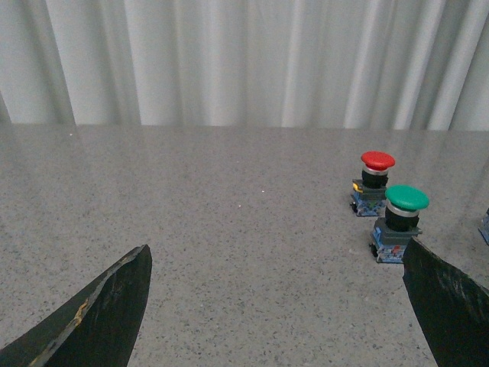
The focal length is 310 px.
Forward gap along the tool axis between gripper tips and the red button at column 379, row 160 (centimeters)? 23.8 cm
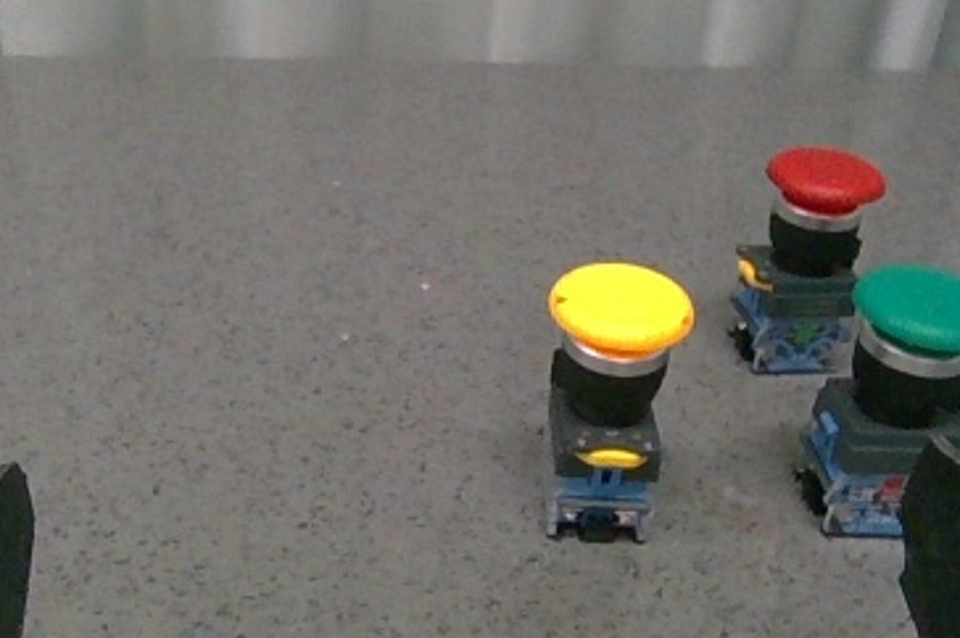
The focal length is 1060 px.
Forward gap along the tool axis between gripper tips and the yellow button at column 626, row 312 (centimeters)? 15.5 cm
